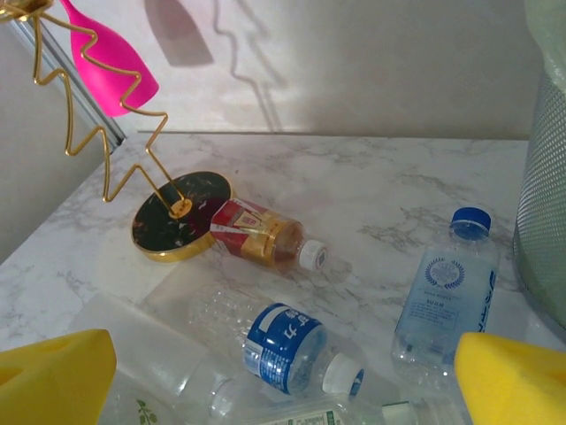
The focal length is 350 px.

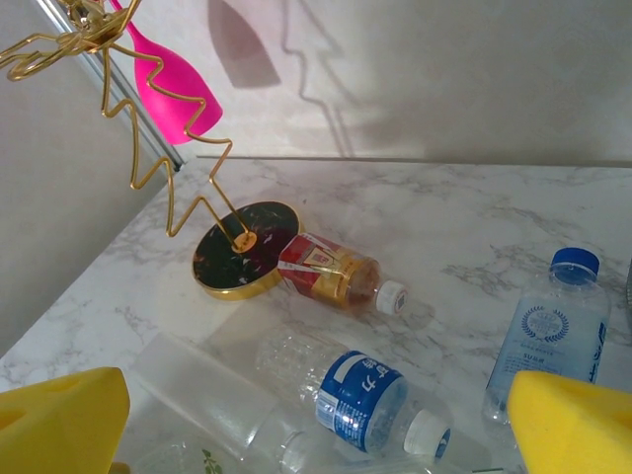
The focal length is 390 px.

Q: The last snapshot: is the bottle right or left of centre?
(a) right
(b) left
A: a
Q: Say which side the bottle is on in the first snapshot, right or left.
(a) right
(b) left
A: a
